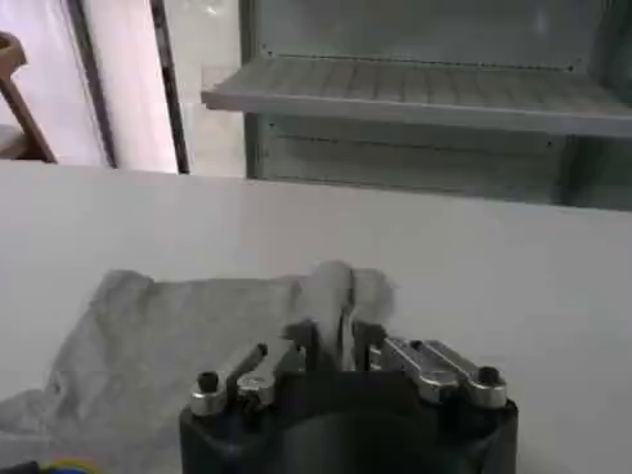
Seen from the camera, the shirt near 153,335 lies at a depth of 22.5 centimetres.
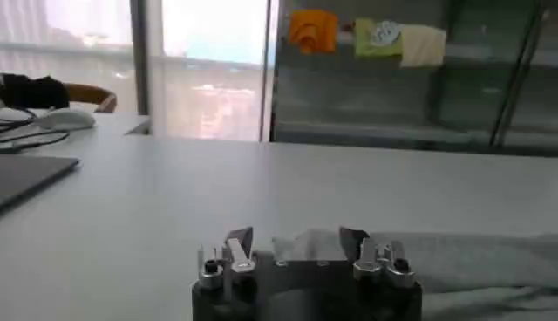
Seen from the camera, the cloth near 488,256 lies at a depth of 27.9 centimetres.
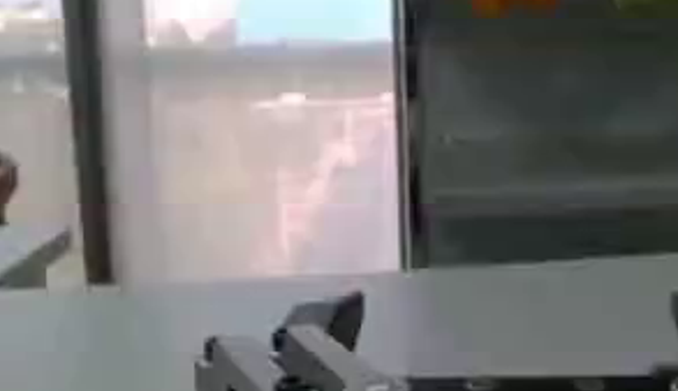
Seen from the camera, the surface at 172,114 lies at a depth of 177.3 centimetres.
